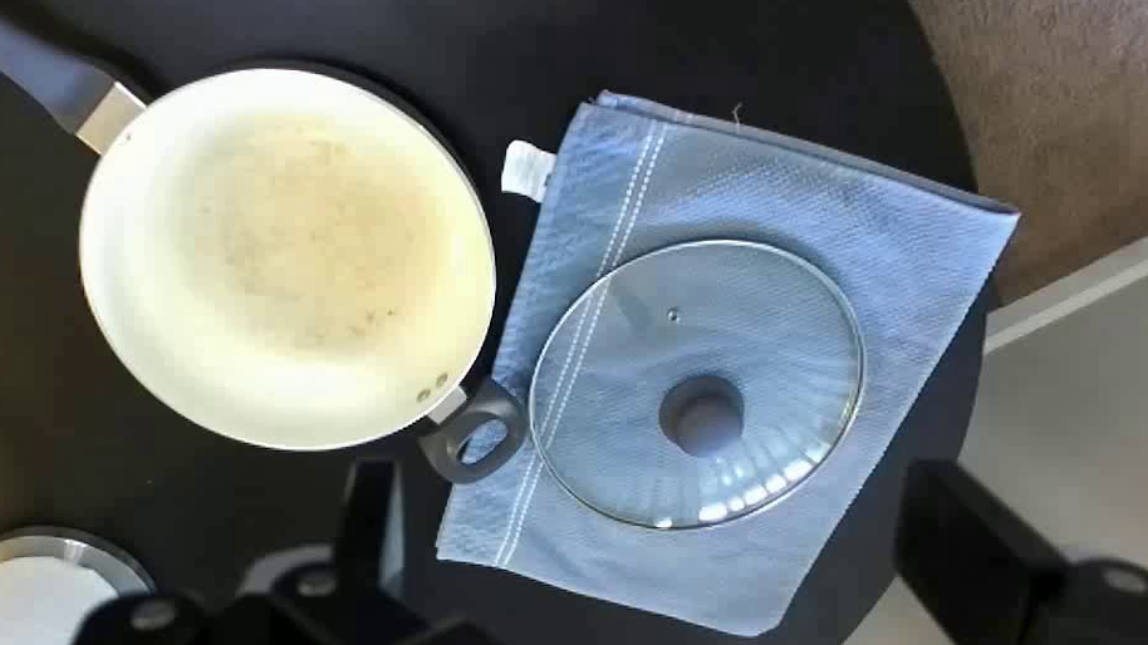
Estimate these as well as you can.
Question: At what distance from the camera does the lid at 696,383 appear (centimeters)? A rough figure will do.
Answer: 69

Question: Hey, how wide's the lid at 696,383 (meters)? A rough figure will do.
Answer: 0.26

